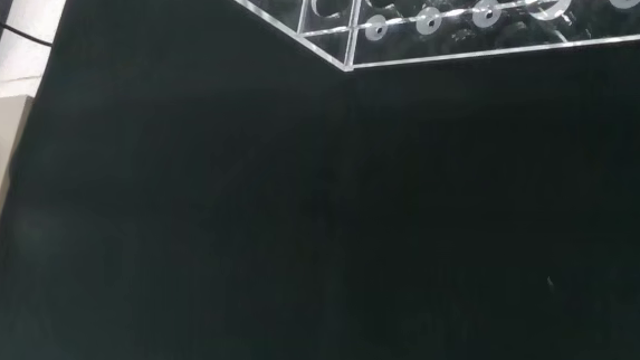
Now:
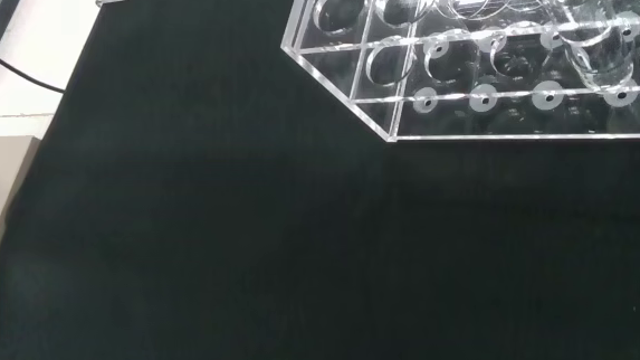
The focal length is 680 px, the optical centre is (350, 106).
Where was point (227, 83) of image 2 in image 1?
[196, 27]
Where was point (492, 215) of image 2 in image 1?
[439, 131]
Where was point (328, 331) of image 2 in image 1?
[298, 251]
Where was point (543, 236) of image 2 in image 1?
[484, 147]
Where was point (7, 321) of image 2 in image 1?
[18, 267]
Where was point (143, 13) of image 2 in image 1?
out of view
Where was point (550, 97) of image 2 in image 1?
[489, 14]
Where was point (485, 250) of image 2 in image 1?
[433, 165]
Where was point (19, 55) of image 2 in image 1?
[30, 17]
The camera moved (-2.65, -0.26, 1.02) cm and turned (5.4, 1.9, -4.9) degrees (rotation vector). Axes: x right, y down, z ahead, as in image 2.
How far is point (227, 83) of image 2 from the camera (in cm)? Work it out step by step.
Same point in image 1: (196, 27)
Lens distortion: small
With the camera's turn undone = (196, 27) rotated by (-5.4, -1.9, 4.9) degrees = (178, 77)
Parallax in x = 178 - 227 = -49 px
Pixels from centre = 178 - 350 = -172 px
Depth = (focal length × move right - pixels from centre × move ahead) / parallax = (680 × (-2.65) - (-172) × 1.02) / (-49) = (-1802 - (-175.44)) / (-49) = -1626.56 / (-49) = 33.2 cm
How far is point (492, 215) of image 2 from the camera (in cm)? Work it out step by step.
Same point in image 1: (439, 131)
Lens distortion: small
With the camera's turn undone = (439, 131) rotated by (-5.4, -1.9, 4.9) degrees = (412, 202)
Parallax in x = 412 - 492 = -80 px
Pixels from centre = 412 - 350 = 62 px
Depth = (focal length × move right - pixels from centre × move ahead) / parallax = (680 × (-2.65) - 62 × 1.02) / (-80) = (-1802 - 63.24) / (-80) = -1865.24 / (-80) = 23.3 cm
